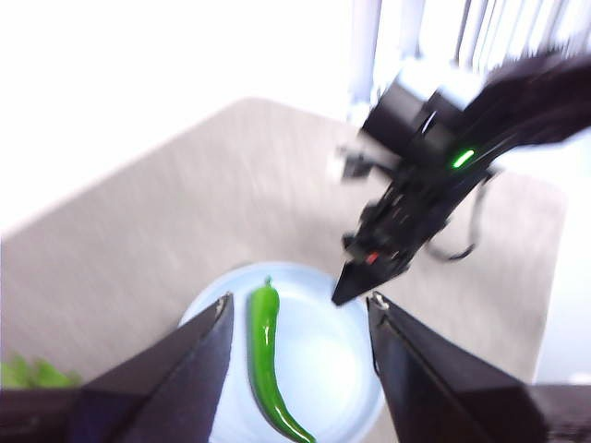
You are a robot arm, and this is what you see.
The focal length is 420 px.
**Question:** Would the gripper still be short of the plate at (323, 361) after advancing 13cm in the direction it points?
**Answer:** Yes

**Question:** To aim the TCP right at the plate at (323, 361), is that up or down in the image?
**Answer:** It's down.

**Question:** Where does the plate at (323, 361) sit laterally compared with the fingertips?
**Answer:** Estimate: 2.6cm right.

